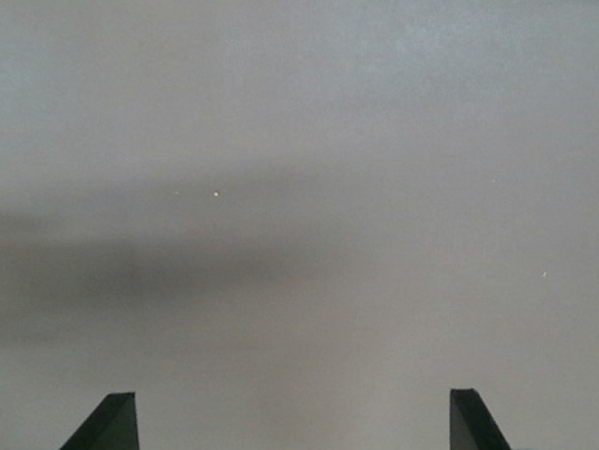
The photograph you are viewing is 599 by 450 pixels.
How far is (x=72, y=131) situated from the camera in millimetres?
604

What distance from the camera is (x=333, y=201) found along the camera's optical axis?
60.2cm

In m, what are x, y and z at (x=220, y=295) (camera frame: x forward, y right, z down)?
(0.640, -0.093, 0.083)

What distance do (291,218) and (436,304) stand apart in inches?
7.82

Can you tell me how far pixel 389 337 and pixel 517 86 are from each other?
0.322 meters

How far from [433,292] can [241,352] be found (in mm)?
243

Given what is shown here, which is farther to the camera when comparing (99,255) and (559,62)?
(99,255)

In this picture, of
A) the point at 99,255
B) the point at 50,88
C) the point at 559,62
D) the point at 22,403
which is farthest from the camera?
the point at 22,403

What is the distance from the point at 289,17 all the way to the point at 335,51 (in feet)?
0.200

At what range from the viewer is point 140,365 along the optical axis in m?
0.670

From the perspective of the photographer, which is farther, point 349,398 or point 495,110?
point 349,398

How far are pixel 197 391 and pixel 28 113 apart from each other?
1.250ft

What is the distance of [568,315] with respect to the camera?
2.018 feet

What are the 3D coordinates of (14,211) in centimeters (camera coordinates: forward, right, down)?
(63.3, -33.0, -1.6)

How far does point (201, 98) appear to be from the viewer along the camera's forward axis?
1.917 feet

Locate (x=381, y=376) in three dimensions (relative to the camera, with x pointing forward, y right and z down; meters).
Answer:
(0.651, 0.100, 0.184)

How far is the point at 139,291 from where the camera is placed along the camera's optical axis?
64.6cm

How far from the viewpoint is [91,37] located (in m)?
0.577

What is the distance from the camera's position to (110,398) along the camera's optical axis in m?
0.188

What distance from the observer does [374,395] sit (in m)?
0.658

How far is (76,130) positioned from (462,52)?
43.3cm

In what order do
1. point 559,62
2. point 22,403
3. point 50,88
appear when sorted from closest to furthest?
point 559,62 → point 50,88 → point 22,403

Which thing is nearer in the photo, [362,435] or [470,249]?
[470,249]
